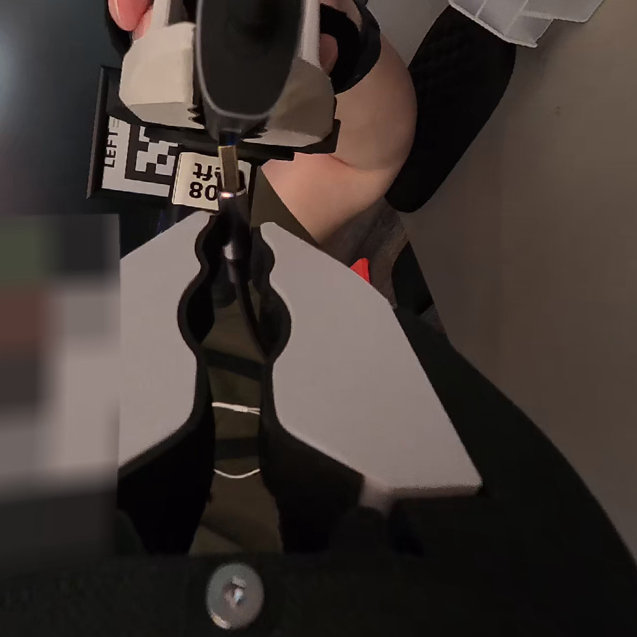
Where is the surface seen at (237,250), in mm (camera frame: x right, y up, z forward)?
(-24, 20, 137)

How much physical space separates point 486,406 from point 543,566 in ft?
0.075

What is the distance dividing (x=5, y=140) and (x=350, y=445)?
1786mm

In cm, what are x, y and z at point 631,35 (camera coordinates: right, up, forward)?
(17.4, 16.3, 29.1)

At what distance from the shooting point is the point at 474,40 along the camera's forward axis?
38.7 centimetres

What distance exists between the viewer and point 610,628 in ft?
0.202

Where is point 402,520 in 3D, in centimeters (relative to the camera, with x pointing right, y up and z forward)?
(0.9, -2.4, 6.8)

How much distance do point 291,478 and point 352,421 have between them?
0.012 meters

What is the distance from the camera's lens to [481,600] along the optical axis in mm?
58

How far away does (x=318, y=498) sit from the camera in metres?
0.075

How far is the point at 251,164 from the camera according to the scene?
25.1 cm

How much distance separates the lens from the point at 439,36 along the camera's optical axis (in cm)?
42.6

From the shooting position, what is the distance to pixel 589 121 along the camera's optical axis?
315 millimetres

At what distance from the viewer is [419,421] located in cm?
7.9

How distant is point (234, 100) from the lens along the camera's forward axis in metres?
0.069
